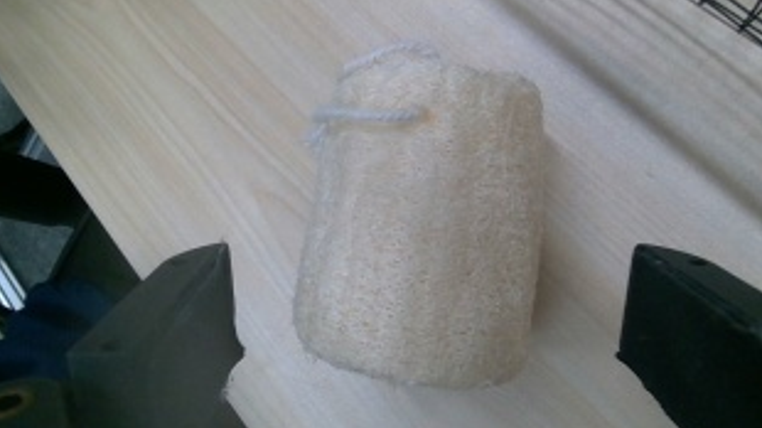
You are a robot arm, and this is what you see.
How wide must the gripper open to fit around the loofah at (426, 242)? 5.9cm
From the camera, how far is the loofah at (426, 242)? 12.4cm
